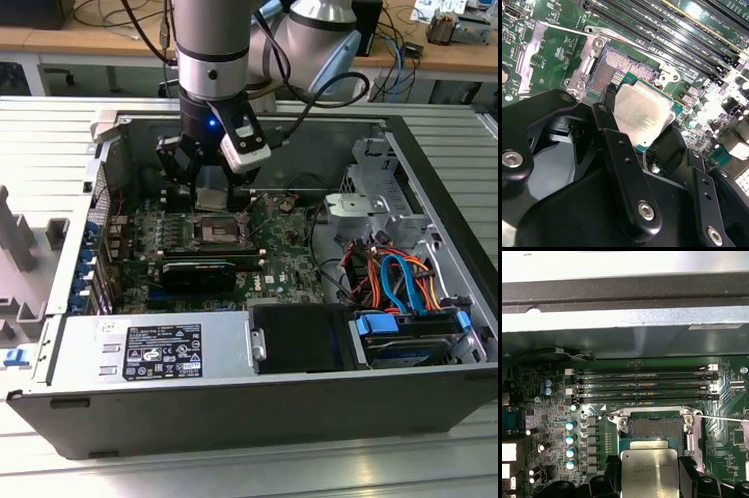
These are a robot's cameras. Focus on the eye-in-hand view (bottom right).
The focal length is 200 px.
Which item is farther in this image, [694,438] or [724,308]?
[694,438]

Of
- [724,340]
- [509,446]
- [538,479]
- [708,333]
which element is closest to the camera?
[708,333]

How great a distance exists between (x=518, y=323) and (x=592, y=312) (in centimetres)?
2.9

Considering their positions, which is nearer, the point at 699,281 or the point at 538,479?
the point at 699,281

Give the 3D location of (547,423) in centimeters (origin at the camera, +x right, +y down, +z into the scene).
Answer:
(-8.5, 5.4, 22.6)

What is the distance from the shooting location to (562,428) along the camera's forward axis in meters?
0.225

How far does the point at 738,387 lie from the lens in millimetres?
216

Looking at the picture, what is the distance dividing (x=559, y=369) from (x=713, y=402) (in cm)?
17.2

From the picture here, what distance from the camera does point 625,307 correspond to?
0.076 meters

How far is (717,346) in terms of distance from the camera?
0.177m

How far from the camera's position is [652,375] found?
0.221 metres

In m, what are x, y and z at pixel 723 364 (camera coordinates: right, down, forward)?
(0.108, -0.011, 0.219)

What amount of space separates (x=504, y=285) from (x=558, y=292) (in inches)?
0.83

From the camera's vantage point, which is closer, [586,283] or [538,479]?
[586,283]

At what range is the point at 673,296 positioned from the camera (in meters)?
0.075

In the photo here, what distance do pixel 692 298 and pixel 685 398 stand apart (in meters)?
0.158

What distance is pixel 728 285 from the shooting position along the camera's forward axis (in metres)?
0.073

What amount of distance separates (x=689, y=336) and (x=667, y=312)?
0.069 m

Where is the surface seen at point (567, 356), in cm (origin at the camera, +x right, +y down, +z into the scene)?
(-5.9, -1.9, 21.2)

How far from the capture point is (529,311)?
0.257 ft

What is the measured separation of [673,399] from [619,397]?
58mm

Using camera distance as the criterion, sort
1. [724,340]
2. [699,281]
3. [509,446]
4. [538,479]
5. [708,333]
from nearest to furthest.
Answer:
[699,281] < [708,333] < [724,340] < [509,446] < [538,479]

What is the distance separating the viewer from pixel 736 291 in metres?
0.073
